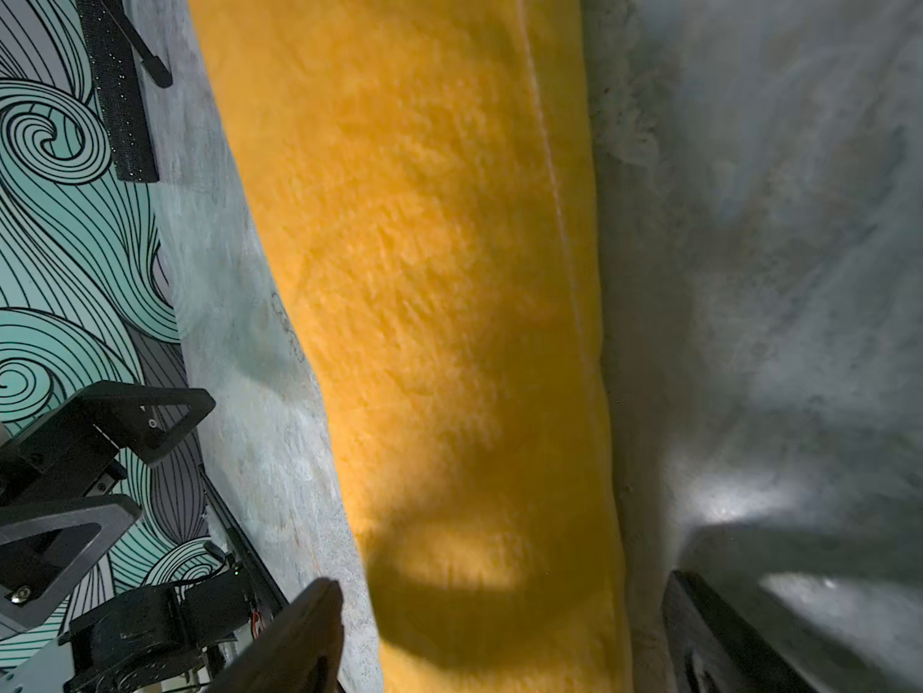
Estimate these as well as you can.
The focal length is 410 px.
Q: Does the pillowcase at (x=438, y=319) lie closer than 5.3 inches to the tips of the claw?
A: yes
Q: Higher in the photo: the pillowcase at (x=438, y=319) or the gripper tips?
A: the pillowcase at (x=438, y=319)
